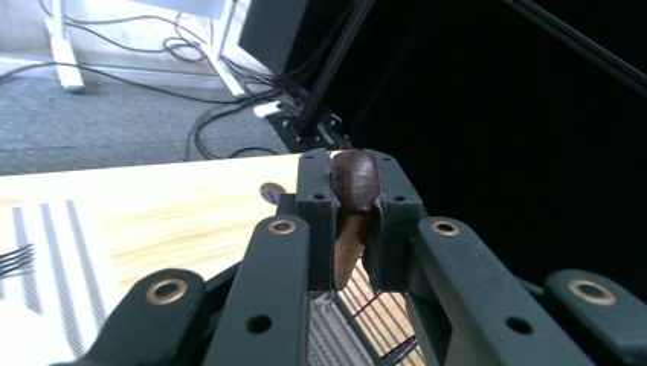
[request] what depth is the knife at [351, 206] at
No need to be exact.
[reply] ~0.1 metres
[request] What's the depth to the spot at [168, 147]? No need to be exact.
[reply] ~1.4 metres
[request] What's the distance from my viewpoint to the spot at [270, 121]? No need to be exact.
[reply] ~1.9 metres
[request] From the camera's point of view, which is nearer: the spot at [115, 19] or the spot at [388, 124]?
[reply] The spot at [388, 124]
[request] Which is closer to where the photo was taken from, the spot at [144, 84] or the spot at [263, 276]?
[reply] The spot at [263, 276]
